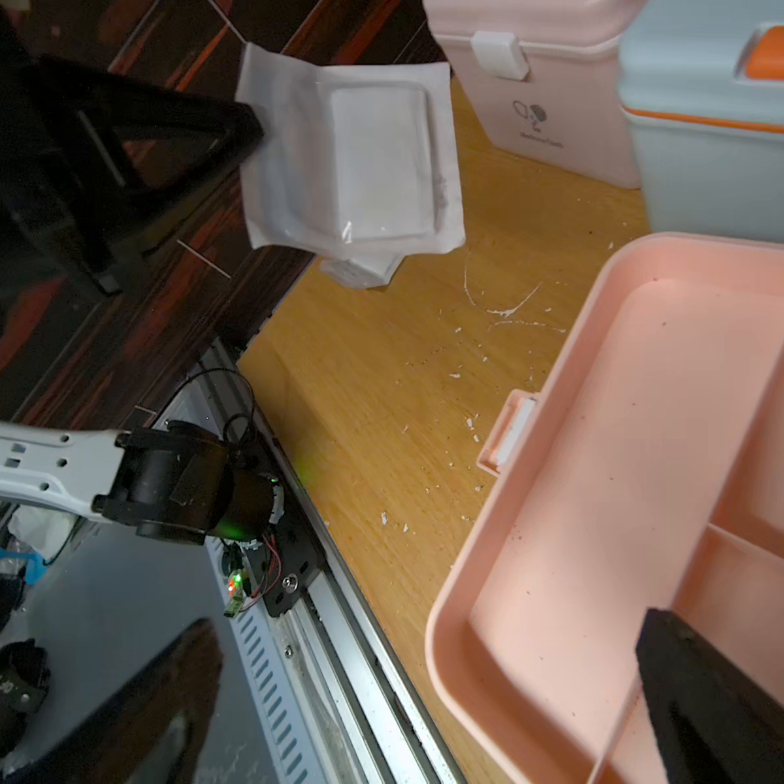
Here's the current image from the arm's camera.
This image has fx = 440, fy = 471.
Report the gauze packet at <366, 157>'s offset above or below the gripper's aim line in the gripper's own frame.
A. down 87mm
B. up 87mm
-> B
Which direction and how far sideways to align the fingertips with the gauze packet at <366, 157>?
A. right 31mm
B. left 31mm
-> B
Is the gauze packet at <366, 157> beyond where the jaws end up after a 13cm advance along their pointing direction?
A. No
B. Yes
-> B
